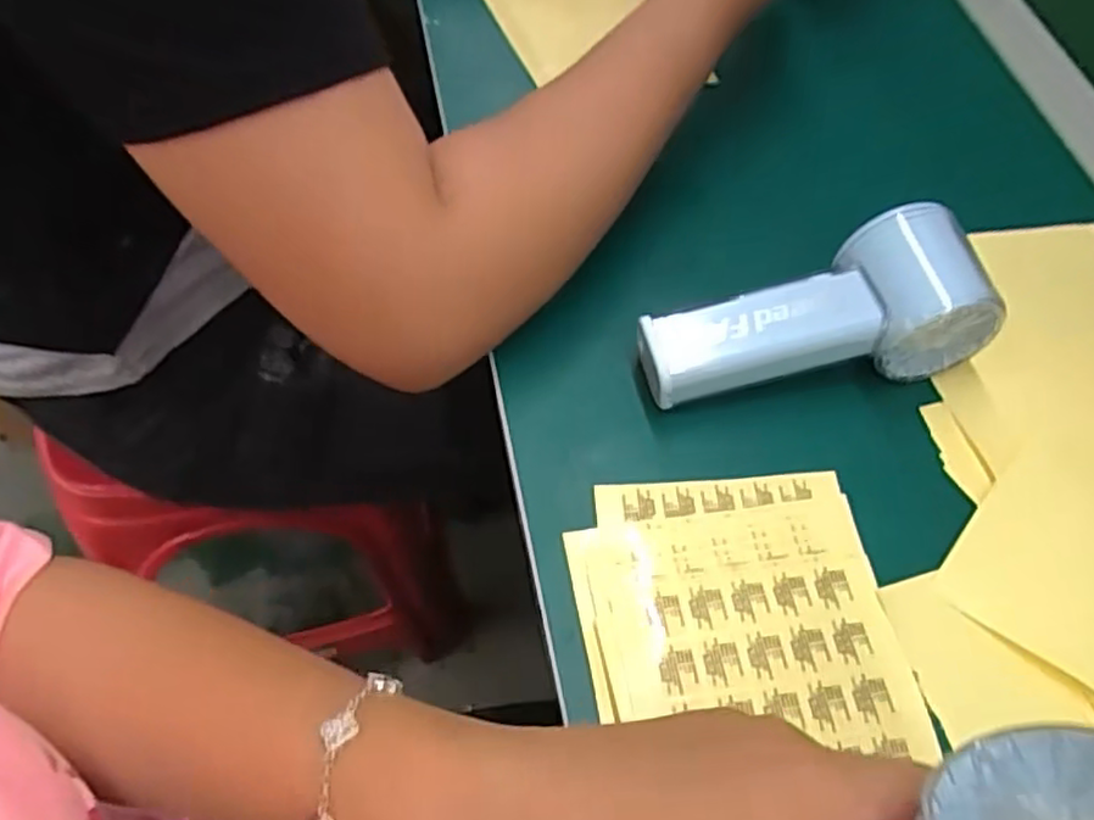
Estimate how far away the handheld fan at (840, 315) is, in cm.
34.5
